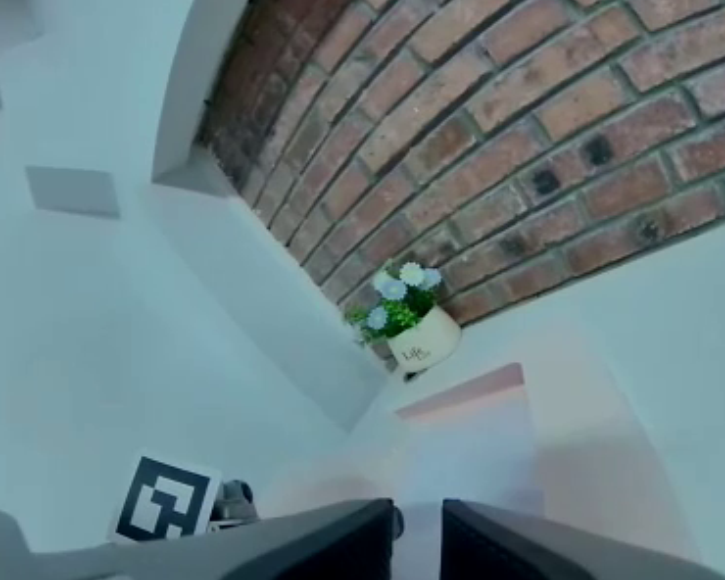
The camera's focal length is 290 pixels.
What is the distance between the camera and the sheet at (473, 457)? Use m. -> 0.24 m, roughly.
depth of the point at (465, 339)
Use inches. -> It's about 19 in away.
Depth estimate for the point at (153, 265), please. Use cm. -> Approximately 67 cm.
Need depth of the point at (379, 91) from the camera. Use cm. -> Roughly 42 cm.
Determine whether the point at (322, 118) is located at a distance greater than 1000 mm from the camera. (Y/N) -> N
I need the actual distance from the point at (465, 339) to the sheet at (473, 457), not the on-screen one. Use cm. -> Looks like 26 cm.
